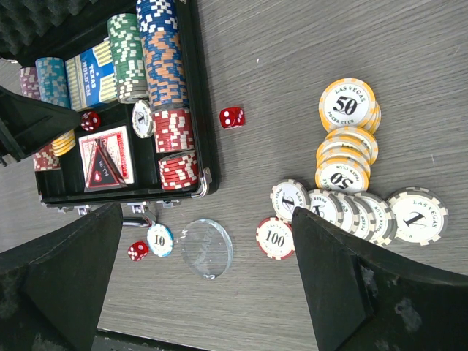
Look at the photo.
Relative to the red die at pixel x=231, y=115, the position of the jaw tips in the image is lower.
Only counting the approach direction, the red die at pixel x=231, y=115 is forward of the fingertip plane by 15 cm.
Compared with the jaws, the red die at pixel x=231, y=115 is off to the right.
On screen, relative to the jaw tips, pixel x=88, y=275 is lower.
